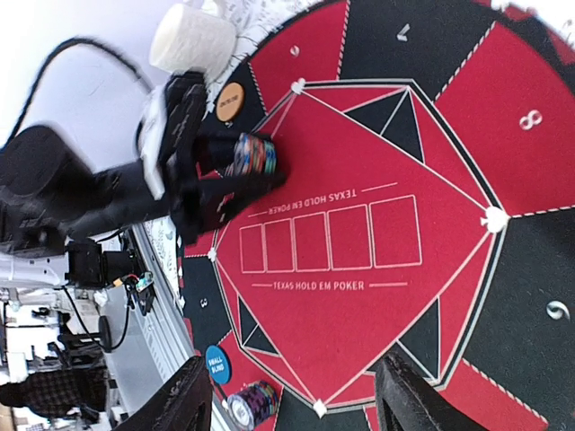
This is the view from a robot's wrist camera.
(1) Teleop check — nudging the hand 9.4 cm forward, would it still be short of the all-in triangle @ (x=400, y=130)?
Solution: yep
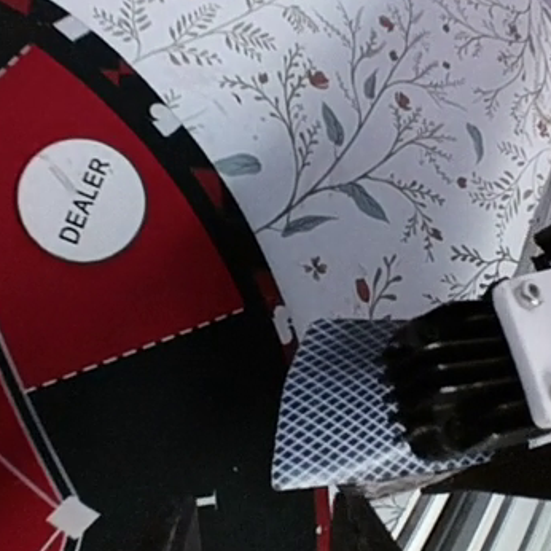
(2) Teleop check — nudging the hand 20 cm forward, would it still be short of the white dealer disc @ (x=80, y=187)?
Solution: nope
